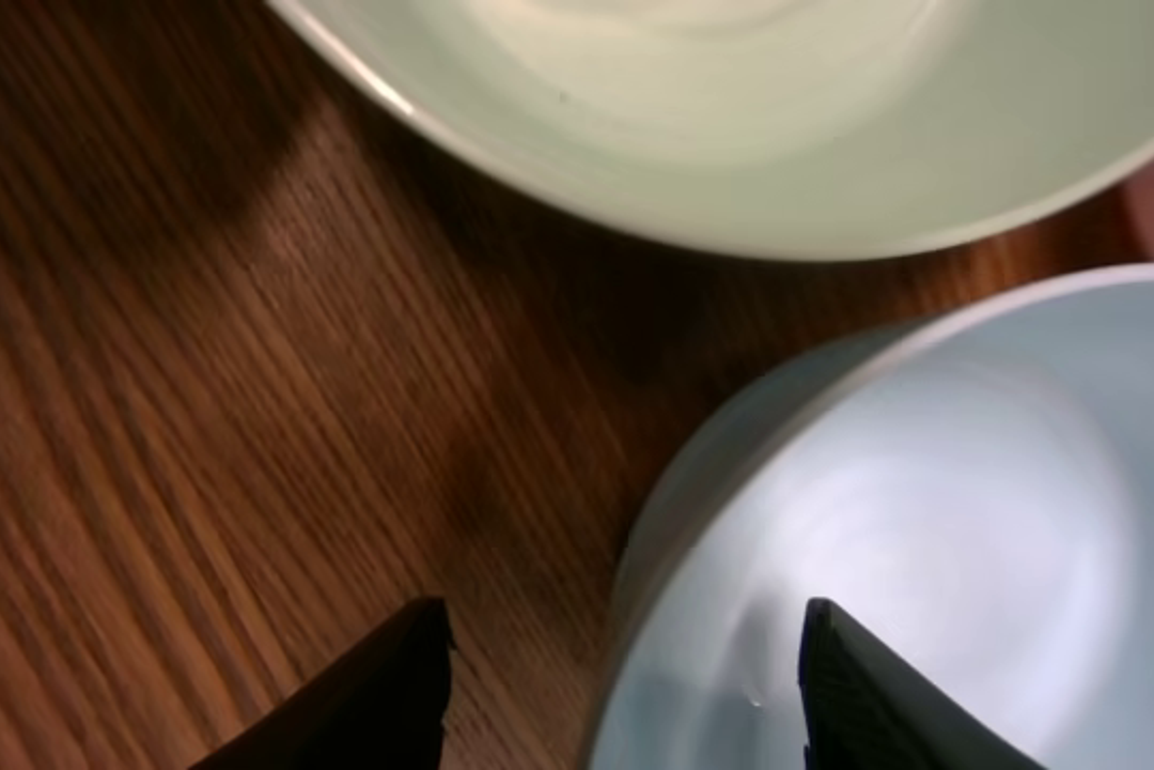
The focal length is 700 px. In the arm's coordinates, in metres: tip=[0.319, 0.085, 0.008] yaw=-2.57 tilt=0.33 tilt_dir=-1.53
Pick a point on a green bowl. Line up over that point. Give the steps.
Green bowl: at (783, 129)
Going straight down, the gripper lands at: (603, 568)
Offset right in the image ≈ 0.027 m
Offset up in the image ≈ 0.070 m
Image right, in the arm's axes = (cos(yaw), sin(yaw)) = (cos(-2.57), sin(-2.57)) = (-0.841, -0.541)
Image up, in the arm's axes = (-sin(yaw), cos(yaw)) = (0.541, -0.841)
Move = offset right · image right + offset up · image up = 0.027 · (-0.841, -0.541) + 0.070 · (0.541, -0.841) = (0.015, -0.073) m
New position = tip + move = (0.319, 0.085) + (0.015, -0.073) = (0.334, 0.012) m
Distance to move = √(0.015² + (-0.073)²) = 0.075 m
Lined up already (within 0.02 m)? 0.075 ≥ 0.02, so no
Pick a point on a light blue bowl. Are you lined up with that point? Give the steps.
Light blue bowl: at (1016, 471)
Going straight down, the gripper lands at: (603, 568)
Offset right in the image ≈ 0.069 m
Offset up in the image ≈ 0.016 m
Image right, in the arm's axes = (cos(yaw), sin(yaw)) = (cos(-2.57), sin(-2.57)) = (-0.841, -0.541)
Image up, in the arm's axes = (-sin(yaw), cos(yaw)) = (0.541, -0.841)
Move = offset right · image right + offset up · image up = 0.069 · (-0.841, -0.541) + 0.016 · (0.541, -0.841) = (-0.049, -0.051) m
New position = tip + move = (0.319, 0.085) + (-0.049, -0.051) = (0.270, 0.034) m
Distance to move = √((-0.049)² + (-0.051)²) = 0.071 m
Lined up (within 0.02 m)? 0.071 ≥ 0.02, so no
